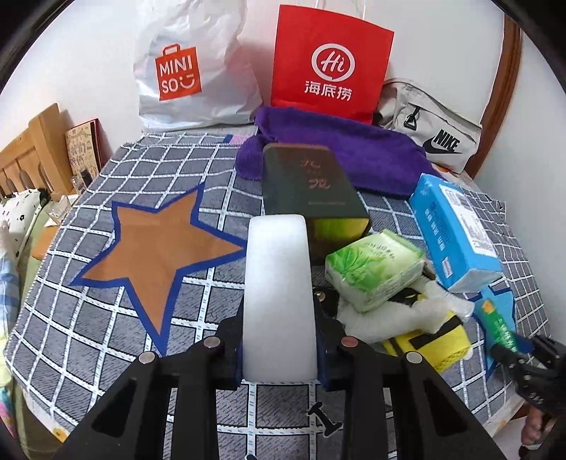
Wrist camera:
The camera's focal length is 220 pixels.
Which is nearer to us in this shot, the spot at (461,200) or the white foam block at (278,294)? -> the white foam block at (278,294)
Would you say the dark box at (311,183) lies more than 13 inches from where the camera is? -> no
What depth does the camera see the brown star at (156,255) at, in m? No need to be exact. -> 0.19 meters
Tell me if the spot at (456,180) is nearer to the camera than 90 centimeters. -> yes
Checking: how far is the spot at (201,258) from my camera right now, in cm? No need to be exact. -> 19 centimeters
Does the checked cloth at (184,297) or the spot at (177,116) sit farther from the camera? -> the spot at (177,116)
